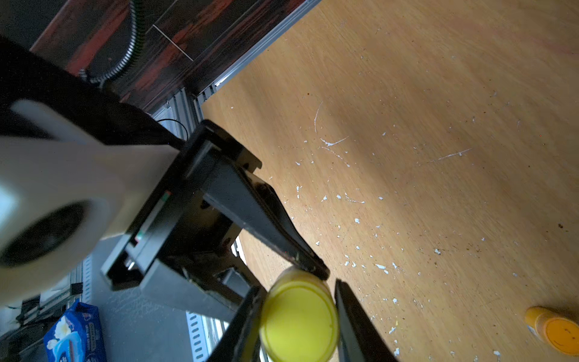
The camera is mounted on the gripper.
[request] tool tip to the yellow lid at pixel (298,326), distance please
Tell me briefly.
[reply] My estimate: 15 millimetres.
